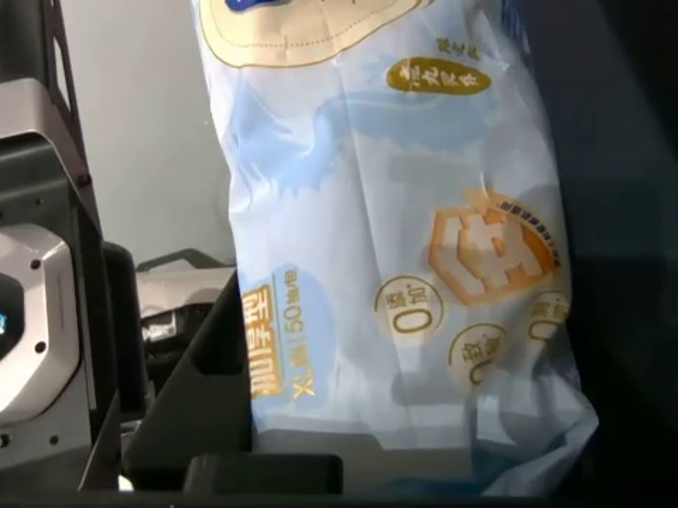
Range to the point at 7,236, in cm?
34.3
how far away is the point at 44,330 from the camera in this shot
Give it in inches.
12.5
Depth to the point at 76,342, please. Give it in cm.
32.8
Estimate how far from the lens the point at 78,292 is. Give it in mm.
345
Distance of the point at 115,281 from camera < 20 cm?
no
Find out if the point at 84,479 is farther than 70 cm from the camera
no
